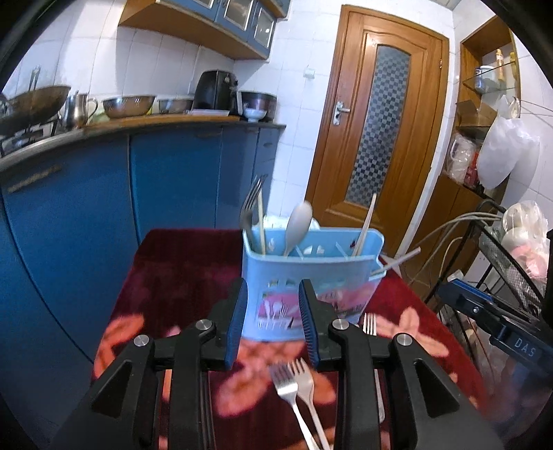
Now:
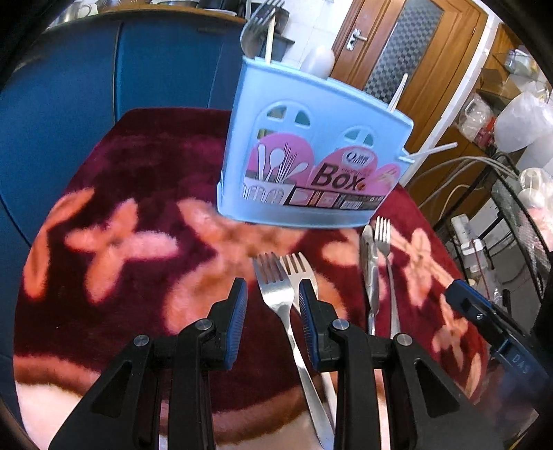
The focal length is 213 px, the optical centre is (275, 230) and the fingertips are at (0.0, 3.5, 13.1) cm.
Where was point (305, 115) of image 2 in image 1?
[291, 280]
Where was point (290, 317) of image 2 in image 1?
[296, 401]
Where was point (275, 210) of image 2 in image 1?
[282, 332]
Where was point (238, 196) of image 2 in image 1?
[255, 327]
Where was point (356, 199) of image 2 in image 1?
[341, 313]
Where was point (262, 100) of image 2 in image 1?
[262, 278]
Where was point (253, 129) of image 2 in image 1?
[259, 292]
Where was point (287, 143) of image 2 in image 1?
[282, 298]
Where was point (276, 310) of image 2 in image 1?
[286, 398]
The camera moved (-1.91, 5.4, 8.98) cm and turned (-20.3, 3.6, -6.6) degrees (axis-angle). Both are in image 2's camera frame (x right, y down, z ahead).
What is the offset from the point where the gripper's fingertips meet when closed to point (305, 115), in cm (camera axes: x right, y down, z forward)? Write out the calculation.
Match in image 1: (291, 280)
Lens distortion: too large to triangulate
Depth by eye: about 13.0 cm
Right of the camera: about 2.0 cm
Down from the camera: about -7.9 cm
Offset = (right, down, depth) - fingertips = (2.0, -7.9, 13.0) - (0.0, 3.5, 13.1) = (2.0, -11.4, -0.1) cm
Is that point where the fingertips would close? no
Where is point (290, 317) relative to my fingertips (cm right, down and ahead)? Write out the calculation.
Match in image 1: (296, 401)
Lens distortion: significant, but it mostly cancels in the depth
Corrected for the turn = (296, 401) rotated by (20.3, -3.6, 6.6) degrees = (268, 301)
Parallax in x = 268 - 290 = -22 px
Pixels from centre = 268 - 275 = -7 px
Depth = (focal length * move right - pixels from centre * move ahead) / parallax = (213 * (-1.91) - (-7) * 8.98) / (-22) = (-406.83 - (-62.86)) / (-22) = -343.97 / (-22) = 15.6 cm
Right of the camera: about 1.2 cm
Down from the camera: about 6.8 cm
Offset = (right, down, depth) - fingertips = (1.2, 6.8, 15.6) - (0.0, 3.5, 13.1) = (1.2, 3.3, 2.5) cm
Is that point where the fingertips would close? no
